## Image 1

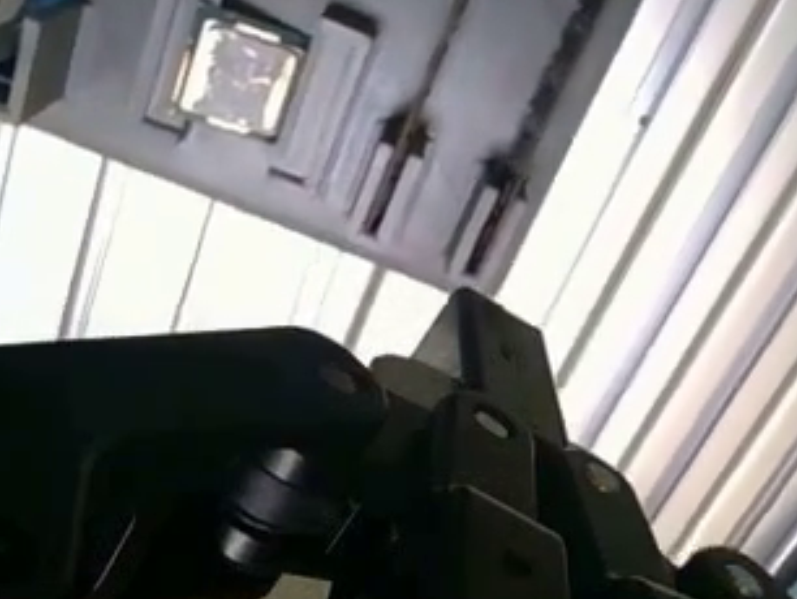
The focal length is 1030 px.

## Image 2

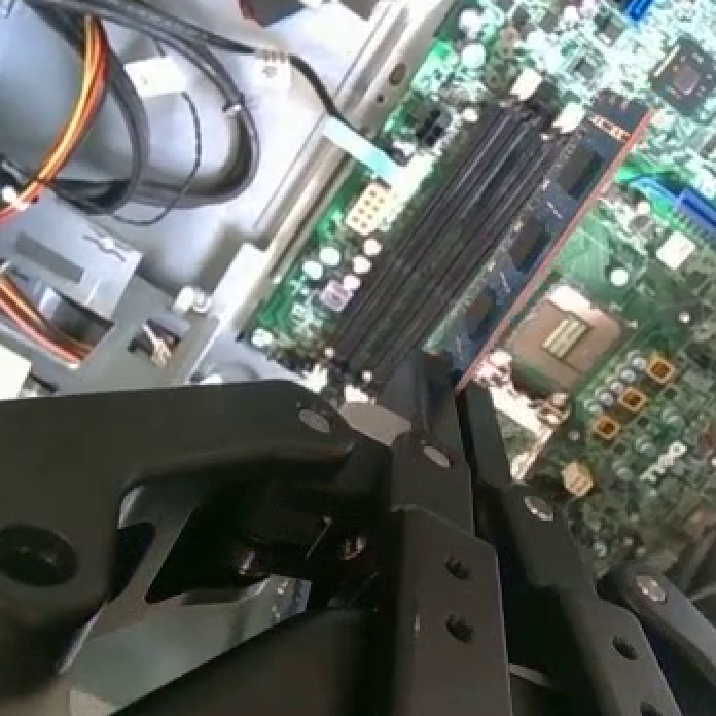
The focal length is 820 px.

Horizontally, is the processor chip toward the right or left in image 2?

Right.

